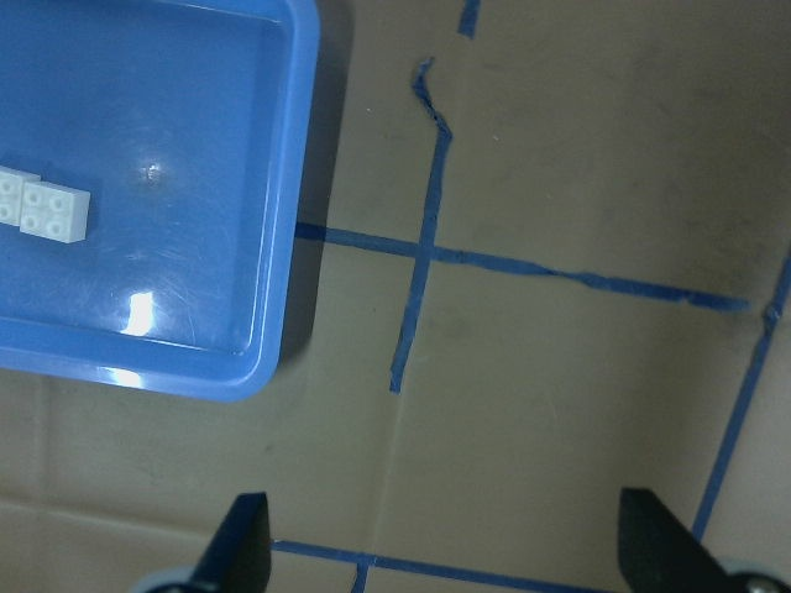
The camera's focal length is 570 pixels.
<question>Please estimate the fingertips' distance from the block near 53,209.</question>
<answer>approx. 12.6 in</answer>
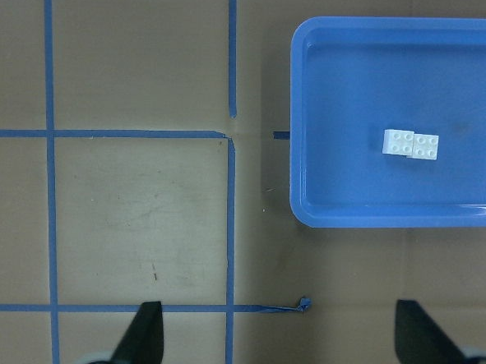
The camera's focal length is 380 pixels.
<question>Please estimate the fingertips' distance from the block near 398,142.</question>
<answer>approx. 15.3 in</answer>
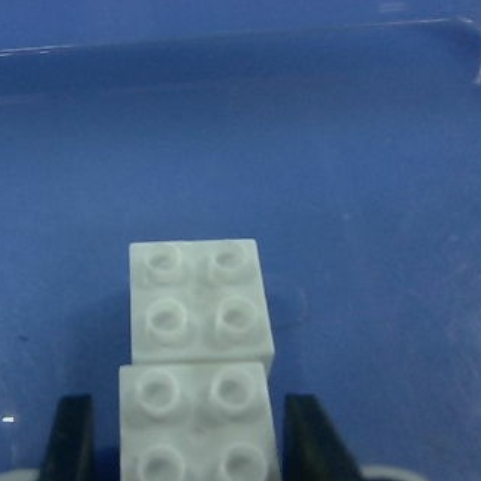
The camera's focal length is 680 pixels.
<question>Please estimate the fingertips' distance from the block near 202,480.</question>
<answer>approx. 1.0 in</answer>
